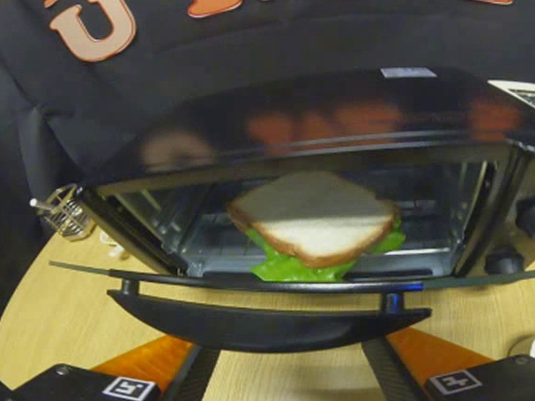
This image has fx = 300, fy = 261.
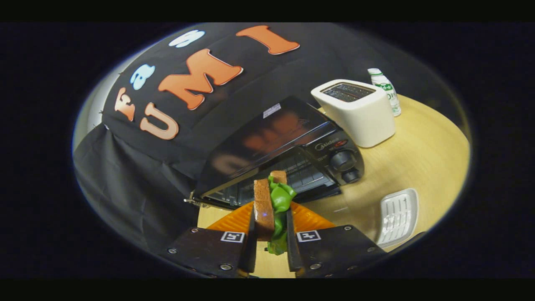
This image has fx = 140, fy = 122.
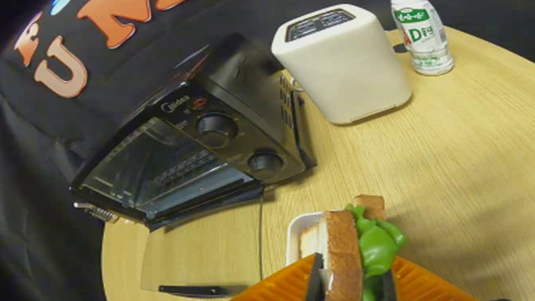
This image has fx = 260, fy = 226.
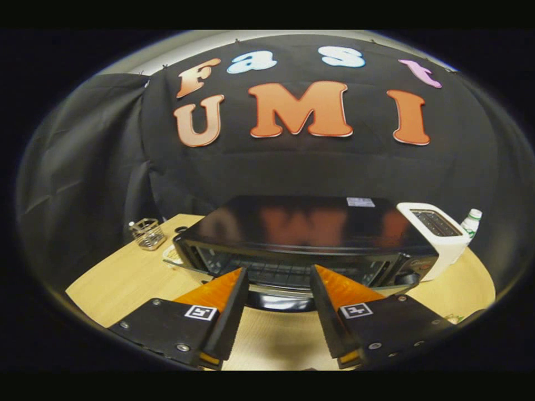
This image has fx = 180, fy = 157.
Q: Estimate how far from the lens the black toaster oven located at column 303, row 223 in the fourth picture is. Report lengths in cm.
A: Roughly 28.5 cm
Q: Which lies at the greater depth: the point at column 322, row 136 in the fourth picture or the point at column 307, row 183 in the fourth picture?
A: The point at column 307, row 183 in the fourth picture
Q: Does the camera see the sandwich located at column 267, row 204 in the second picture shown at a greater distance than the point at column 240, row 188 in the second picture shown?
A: No
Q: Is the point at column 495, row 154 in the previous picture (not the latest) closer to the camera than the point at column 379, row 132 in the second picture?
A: Yes
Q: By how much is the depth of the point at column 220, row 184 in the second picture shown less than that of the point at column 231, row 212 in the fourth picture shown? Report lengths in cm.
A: 12.9 cm
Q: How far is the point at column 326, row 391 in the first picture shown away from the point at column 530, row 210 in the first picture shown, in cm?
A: Roughly 22.4 cm
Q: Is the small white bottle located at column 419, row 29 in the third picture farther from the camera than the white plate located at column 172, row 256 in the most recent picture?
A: No
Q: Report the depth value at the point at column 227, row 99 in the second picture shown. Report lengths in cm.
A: Roughly 52.3 cm
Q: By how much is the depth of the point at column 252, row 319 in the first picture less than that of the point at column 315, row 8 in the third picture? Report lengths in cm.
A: 43.2 cm
